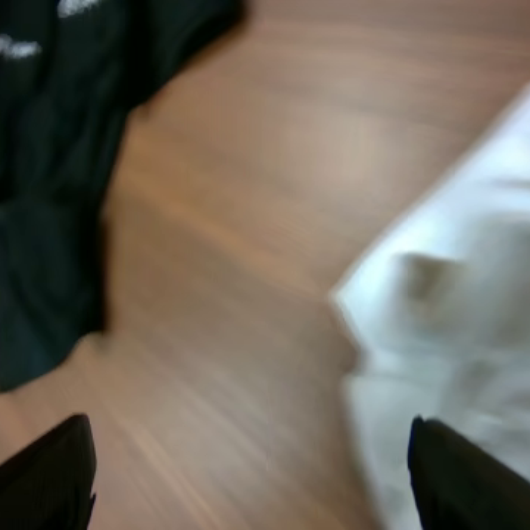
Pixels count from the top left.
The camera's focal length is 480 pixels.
Prompt: Nudging the fabric @ <68, 59> so it sits further from the image's vertical centre line means moving it which way, right or left?
(1) left
(2) right
Response: 1

Prompt: Should someone behind the camera, looking the same way, grab the fabric @ <68, 59> with their left or right hand to avoid reaching across their body?
(1) left
(2) right
Response: 1

